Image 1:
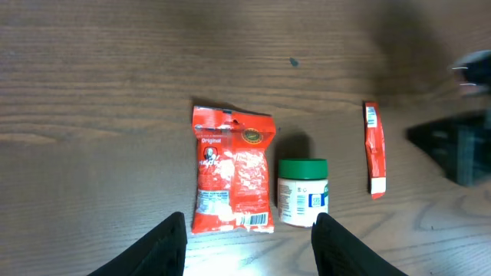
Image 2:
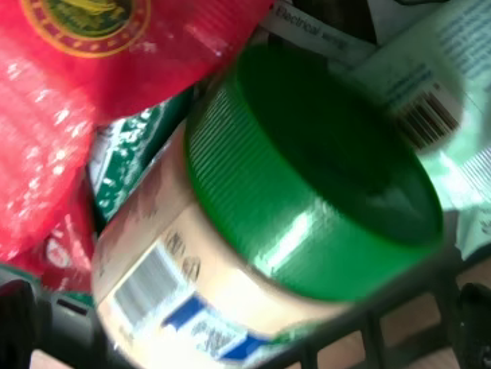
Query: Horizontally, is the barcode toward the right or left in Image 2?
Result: Left.
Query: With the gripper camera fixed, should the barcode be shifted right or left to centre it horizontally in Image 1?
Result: Left.
